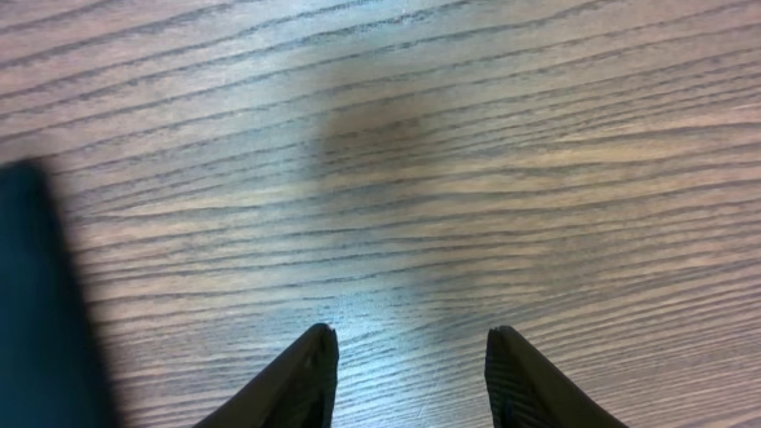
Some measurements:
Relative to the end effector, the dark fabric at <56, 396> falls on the left.
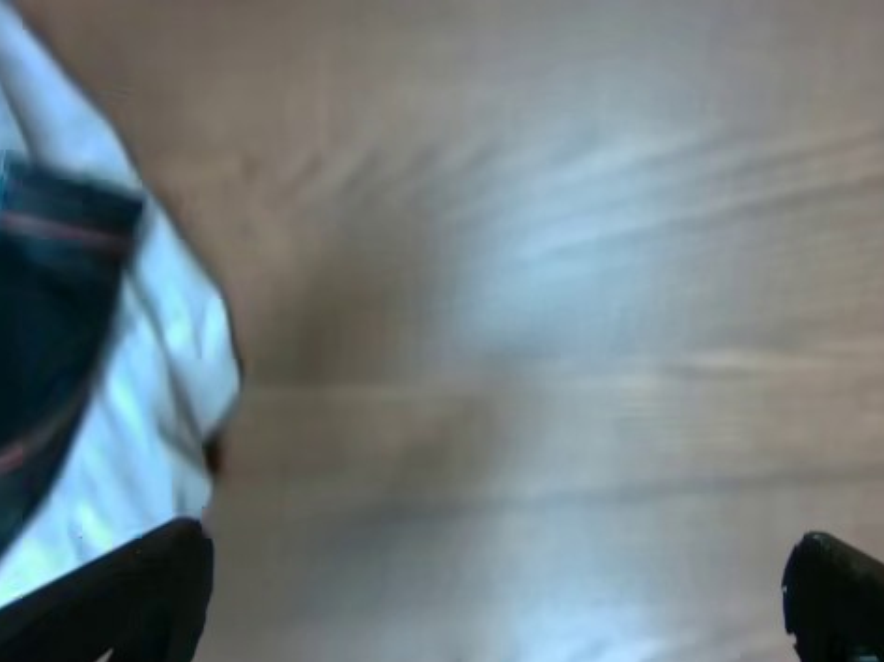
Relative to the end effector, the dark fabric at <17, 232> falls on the left.
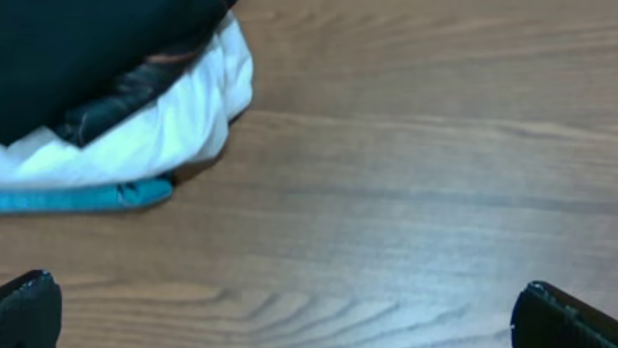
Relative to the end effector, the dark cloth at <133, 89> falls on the left.
